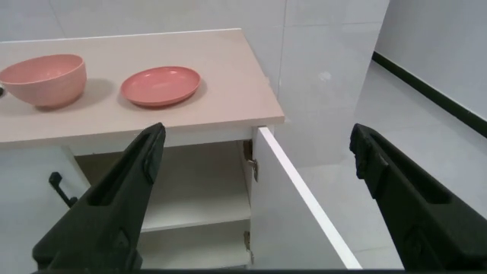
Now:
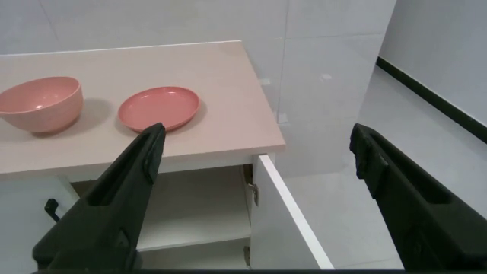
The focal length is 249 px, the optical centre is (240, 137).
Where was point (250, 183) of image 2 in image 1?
[250, 159]
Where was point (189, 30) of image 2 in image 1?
[190, 17]
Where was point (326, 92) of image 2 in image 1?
[325, 83]
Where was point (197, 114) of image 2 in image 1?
[198, 91]
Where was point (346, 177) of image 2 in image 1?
[345, 168]
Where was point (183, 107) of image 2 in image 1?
[184, 85]
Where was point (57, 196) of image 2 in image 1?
[61, 170]
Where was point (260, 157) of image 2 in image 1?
[260, 129]
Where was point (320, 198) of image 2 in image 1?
[319, 189]
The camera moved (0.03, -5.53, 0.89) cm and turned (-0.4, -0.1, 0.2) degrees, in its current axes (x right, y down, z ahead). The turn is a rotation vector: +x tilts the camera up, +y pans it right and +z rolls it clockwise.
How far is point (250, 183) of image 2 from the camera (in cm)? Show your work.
Same point in image 1: (250, 159)
Lens distortion: small
Corrected for the turn = (250, 159) rotated by (0.4, 0.1, -0.2) degrees = (251, 157)
Shift in y = 157 - 183 = -26 px
Pixels from centre = 157 - 137 = 20 px
Depth = (focal length * move down - pixels from centre * move ahead) / shift = (249 * (-5.53) - 20 * 0.89) / (-26) = (-1376.97 - 17.8) / (-26) = -1394.77 / (-26) = 53.6 cm
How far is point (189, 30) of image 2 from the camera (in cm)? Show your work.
Same point in image 1: (190, 17)
Lens distortion: small
Corrected for the turn = (190, 17) rotated by (0.4, 0.1, -0.2) degrees = (190, 15)
Shift in y = 15 - 30 = -15 px
Pixels from centre = 15 - 137 = -122 px
Depth = (focal length * move down - pixels from centre * move ahead) / shift = (249 * (-5.53) - (-122) * 0.89) / (-15) = (-1376.97 - (-108.58)) / (-15) = -1268.39 / (-15) = 84.6 cm
